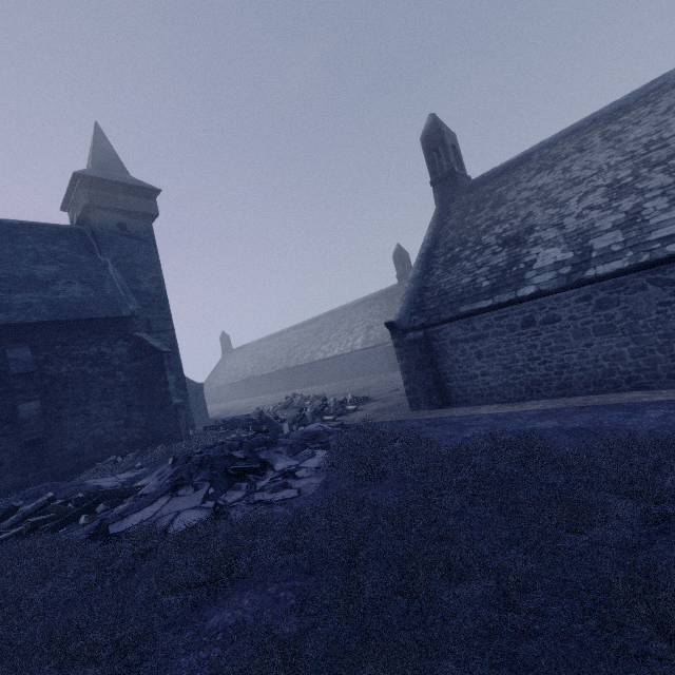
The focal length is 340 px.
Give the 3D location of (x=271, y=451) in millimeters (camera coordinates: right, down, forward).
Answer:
(-1744, 3028, 8930)

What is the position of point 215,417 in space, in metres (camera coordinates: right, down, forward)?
(-11.10, 7.26, 30.75)

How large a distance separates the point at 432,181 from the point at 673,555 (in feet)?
55.3

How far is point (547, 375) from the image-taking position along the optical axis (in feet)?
30.3

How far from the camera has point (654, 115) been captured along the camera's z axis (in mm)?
10484

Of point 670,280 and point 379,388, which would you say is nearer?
point 670,280

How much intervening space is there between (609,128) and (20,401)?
23.3m

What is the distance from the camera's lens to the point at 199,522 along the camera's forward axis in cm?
528

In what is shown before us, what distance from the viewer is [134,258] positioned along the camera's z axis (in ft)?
64.6

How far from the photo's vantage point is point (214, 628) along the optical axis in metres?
3.53

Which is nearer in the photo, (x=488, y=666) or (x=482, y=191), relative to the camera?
(x=488, y=666)

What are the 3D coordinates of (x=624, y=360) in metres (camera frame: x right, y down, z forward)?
(6.90, 0.54, 8.10)

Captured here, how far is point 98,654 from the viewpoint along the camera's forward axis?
3051 mm

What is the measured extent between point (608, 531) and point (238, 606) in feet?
12.6

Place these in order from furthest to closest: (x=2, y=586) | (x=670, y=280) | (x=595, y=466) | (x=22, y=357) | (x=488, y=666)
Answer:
(x=22, y=357)
(x=670, y=280)
(x=2, y=586)
(x=595, y=466)
(x=488, y=666)

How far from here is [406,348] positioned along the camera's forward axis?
11742 mm

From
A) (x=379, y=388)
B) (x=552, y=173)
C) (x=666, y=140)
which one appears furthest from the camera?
(x=379, y=388)

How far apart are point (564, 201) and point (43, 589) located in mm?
14770

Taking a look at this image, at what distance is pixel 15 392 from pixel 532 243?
1899cm

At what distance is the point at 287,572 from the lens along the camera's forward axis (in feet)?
13.8

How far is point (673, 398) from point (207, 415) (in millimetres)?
29755

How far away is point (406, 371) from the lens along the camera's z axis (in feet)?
39.0

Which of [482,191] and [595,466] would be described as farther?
[482,191]
